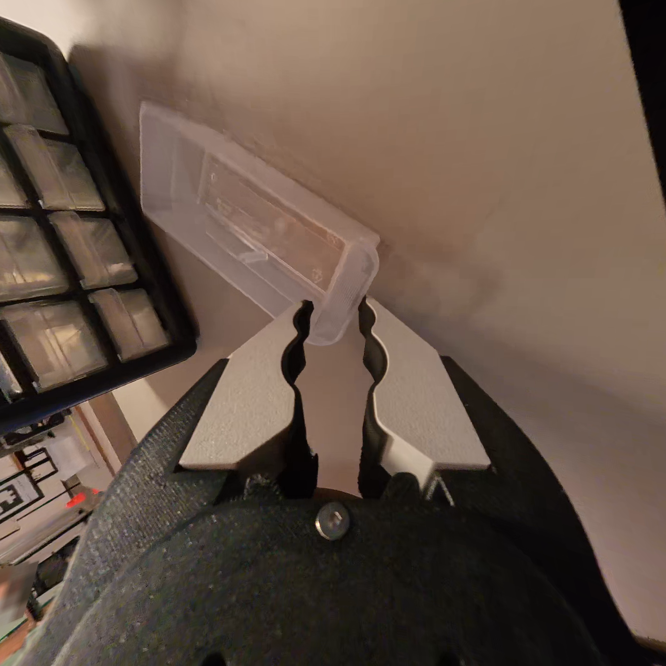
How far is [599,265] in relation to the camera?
105mm

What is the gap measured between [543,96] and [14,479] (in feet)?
10.088

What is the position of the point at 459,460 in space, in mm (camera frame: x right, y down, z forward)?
(29, 29, 64)

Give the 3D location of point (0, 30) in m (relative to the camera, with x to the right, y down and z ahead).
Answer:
(-0.225, -0.205, 0.189)

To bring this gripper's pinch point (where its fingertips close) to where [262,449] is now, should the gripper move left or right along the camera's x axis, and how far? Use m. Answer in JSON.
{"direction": "left", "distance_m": 0.017}

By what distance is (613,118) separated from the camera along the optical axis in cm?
9.3

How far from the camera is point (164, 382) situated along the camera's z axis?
320 mm

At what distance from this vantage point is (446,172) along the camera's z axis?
121 millimetres

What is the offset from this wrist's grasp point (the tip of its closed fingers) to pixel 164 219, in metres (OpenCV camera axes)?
(-0.119, -0.064, 0.045)

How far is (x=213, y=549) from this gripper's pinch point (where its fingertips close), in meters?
0.120

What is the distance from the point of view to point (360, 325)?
0.127 m

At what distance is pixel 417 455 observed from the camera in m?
0.065

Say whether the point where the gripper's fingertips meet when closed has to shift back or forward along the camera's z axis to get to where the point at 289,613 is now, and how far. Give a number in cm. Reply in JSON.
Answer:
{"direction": "back", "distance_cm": 11.2}

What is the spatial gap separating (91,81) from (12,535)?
20.733 feet

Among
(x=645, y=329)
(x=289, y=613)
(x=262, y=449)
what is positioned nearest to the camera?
(x=289, y=613)

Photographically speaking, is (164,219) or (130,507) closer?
(130,507)

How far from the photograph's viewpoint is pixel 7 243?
178 millimetres

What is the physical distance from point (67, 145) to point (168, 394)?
0.794 ft

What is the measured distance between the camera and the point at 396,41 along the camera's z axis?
0.115m

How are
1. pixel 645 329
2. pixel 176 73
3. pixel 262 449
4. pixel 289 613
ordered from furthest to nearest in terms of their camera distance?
pixel 176 73, pixel 645 329, pixel 262 449, pixel 289 613

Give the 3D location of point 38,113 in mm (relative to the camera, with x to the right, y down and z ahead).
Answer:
(-216, -161, 205)

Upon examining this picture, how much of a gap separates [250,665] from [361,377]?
14.5 cm

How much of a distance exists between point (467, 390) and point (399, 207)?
0.309 ft

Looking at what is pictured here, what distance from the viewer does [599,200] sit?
0.100 metres

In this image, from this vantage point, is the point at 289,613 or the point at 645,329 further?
the point at 645,329

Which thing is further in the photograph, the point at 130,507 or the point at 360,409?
the point at 360,409

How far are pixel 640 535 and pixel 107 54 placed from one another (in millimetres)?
426
